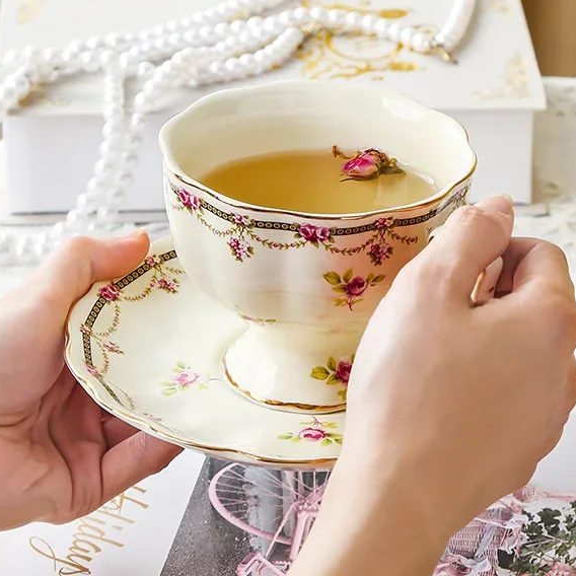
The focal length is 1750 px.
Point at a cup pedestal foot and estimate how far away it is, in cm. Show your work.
Location: (291, 368)
Edges: (223, 361), (349, 373)
Span in pixels = sqrt((349 - 223)^2 + (373 - 361)^2) = 127 px
True span ≈ 3.8 cm
Distance = focal length * true span / span in pixels = 1750 * 3.8 / 127 = 52.4 cm
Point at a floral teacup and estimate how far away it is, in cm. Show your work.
Location: (300, 248)
Edges: (258, 401), (343, 84)
Span in pixels = sqrt((343 - 258)^2 + (401 - 84)^2) = 328 px
True span ≈ 9.7 cm
Distance = focal length * true span / span in pixels = 1750 * 9.7 / 328 = 51.8 cm
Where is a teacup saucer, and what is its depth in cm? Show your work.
Location: (183, 369)
Edges: (85, 296), (329, 466)
Span in pixels = sqrt((329 - 85)^2 + (466 - 296)^2) = 297 px
True span ≈ 8.9 cm
Distance = focal length * true span / span in pixels = 1750 * 8.9 / 297 = 52.4 cm
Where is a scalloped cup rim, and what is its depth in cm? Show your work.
Location: (301, 214)
Edges: (158, 138), (475, 165)
Span in pixels = sqrt((475 - 158)^2 + (165 - 138)^2) = 318 px
True span ≈ 9.3 cm
Distance = focal length * true span / span in pixels = 1750 * 9.3 / 318 = 51.2 cm
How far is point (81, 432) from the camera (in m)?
0.56
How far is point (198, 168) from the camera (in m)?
0.53
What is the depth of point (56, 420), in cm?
56.1
